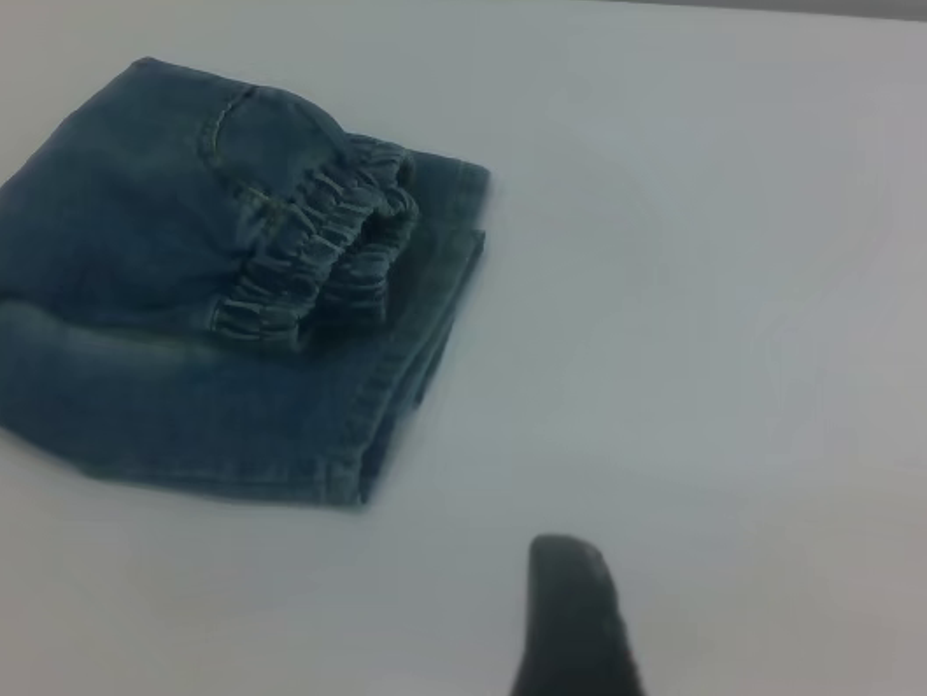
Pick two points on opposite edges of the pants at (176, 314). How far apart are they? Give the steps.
Actual size ~ 22.2 cm
Edge pixels: (113, 479), (264, 86)
Apparent size = sqrt((264 - 113)**2 + (479 - 86)**2) = 421 px
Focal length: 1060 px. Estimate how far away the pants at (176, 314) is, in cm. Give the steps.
Depth = focal length * actual size / apparent size = 1060 * 22.2 / 421 = 55.9 cm
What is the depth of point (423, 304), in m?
0.553
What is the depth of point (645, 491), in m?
0.498
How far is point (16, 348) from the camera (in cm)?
52.3
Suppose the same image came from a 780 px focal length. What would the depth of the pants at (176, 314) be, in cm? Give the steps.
Depth = focal length * actual size / apparent size = 780 * 22.2 / 421 = 41.1 cm
